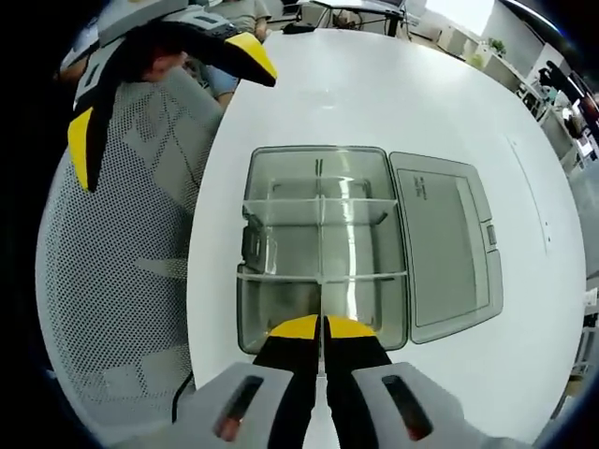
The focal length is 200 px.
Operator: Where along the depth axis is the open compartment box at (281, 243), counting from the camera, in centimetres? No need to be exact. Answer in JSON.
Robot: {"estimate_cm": 18}
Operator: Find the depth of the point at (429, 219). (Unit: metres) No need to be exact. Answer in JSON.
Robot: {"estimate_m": 0.16}
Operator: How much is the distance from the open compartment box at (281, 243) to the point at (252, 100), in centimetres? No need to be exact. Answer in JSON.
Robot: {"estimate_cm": 23}
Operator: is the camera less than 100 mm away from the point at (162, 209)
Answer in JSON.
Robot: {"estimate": false}
